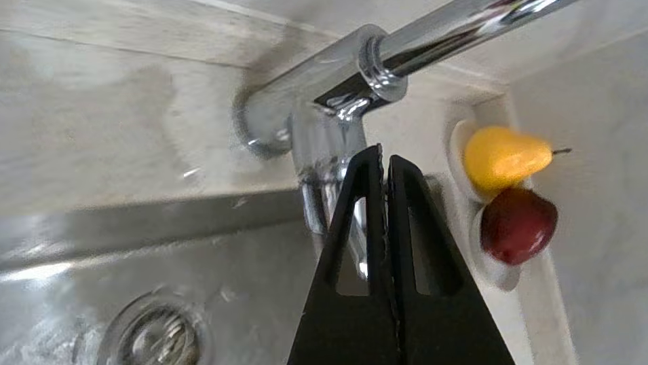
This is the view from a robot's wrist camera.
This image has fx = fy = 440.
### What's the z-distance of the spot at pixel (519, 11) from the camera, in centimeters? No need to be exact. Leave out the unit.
20

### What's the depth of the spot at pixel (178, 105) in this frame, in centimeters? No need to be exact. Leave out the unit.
28

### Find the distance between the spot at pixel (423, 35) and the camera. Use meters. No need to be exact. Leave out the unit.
0.23

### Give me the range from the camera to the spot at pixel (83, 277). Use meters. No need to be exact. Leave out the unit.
0.41

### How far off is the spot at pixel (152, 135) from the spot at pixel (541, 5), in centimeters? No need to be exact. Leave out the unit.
22

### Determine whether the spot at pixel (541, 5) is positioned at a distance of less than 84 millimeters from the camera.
no

